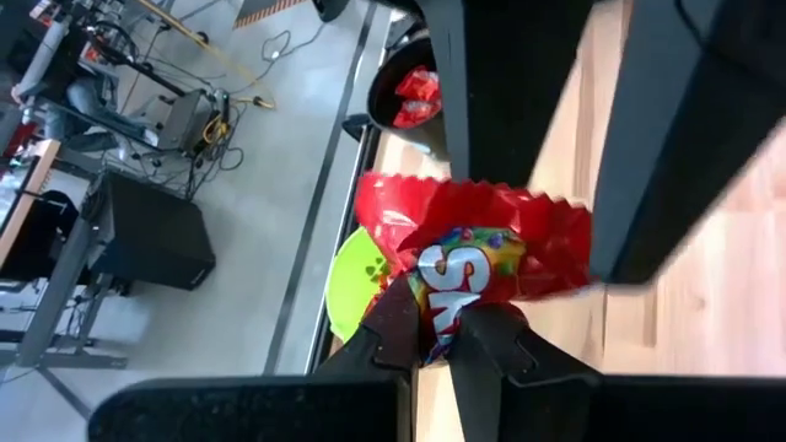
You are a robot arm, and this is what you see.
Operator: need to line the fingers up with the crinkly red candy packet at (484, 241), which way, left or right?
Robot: right
